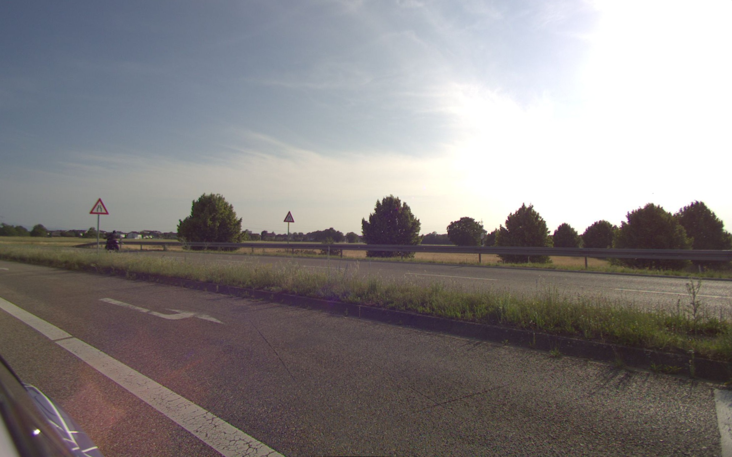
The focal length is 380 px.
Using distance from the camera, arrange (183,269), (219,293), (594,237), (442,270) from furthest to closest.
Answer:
(594,237) > (442,270) > (183,269) > (219,293)

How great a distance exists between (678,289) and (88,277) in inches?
706

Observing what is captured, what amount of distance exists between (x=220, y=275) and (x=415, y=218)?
2270cm

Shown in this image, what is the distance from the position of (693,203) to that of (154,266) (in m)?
59.6

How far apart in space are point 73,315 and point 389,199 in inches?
1024

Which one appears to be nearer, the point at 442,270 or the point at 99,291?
the point at 99,291

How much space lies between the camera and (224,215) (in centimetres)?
3654

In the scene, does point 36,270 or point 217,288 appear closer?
point 217,288

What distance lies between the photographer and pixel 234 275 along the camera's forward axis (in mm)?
10432

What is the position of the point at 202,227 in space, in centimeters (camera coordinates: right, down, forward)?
(-1434, 5, 3458)

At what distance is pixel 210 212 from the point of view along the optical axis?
3552 centimetres

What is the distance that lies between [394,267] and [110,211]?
13562mm

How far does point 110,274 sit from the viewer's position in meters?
13.6

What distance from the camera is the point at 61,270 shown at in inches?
654

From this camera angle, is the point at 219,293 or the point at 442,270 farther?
the point at 442,270

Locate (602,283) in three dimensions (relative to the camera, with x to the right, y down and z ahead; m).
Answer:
(6.48, 1.46, 10.17)

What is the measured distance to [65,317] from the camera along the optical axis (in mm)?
6959

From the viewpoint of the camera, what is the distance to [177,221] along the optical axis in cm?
3628

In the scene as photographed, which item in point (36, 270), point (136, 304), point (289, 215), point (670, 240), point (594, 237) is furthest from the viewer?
point (594, 237)

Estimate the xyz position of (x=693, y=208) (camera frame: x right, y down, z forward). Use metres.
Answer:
(41.39, -2.23, 47.23)

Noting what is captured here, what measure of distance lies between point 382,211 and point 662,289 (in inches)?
908

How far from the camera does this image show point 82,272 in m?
15.4

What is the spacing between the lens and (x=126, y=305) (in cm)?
803
